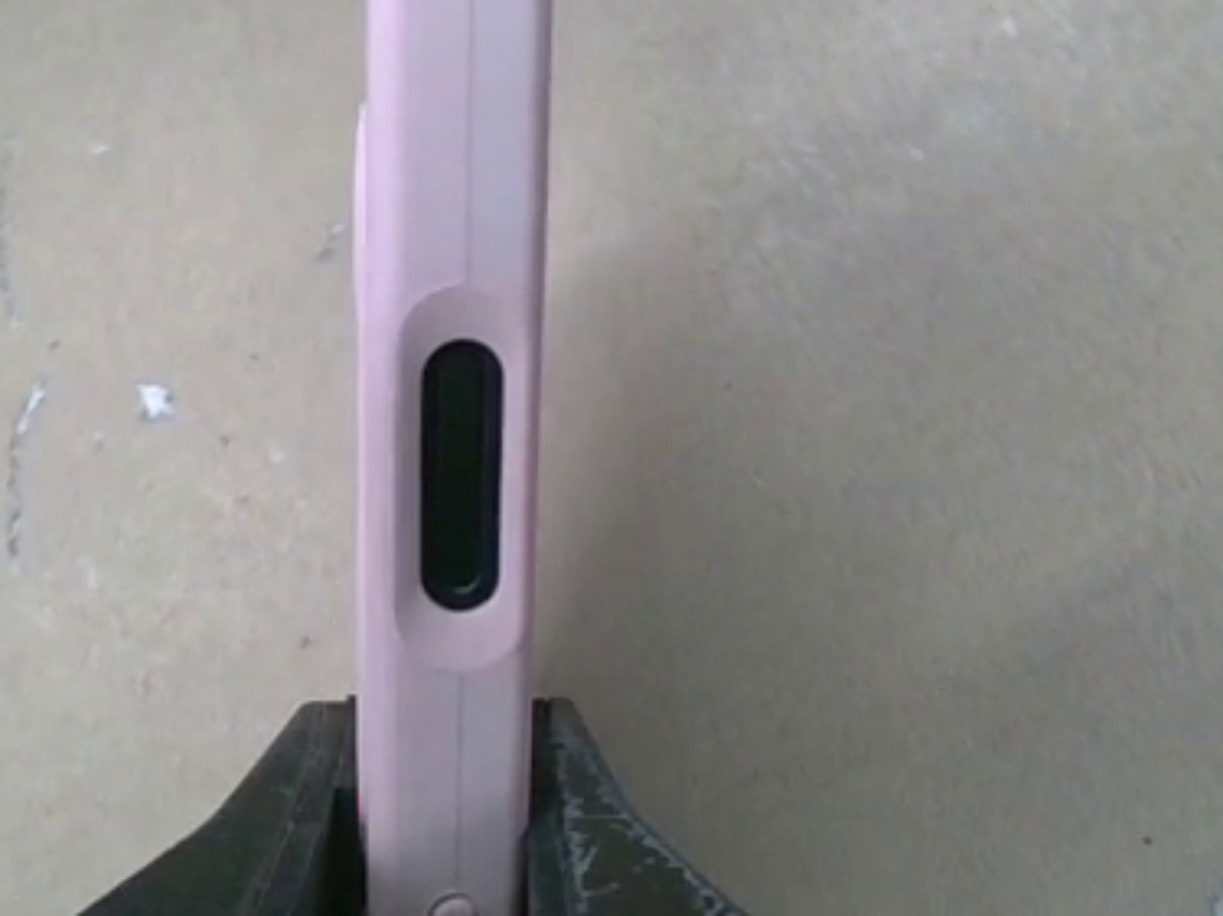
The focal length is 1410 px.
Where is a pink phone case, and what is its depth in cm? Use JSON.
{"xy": [454, 187], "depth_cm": 9.0}
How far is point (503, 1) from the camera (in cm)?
8.8
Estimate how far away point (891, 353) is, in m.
0.189
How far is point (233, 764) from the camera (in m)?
0.202
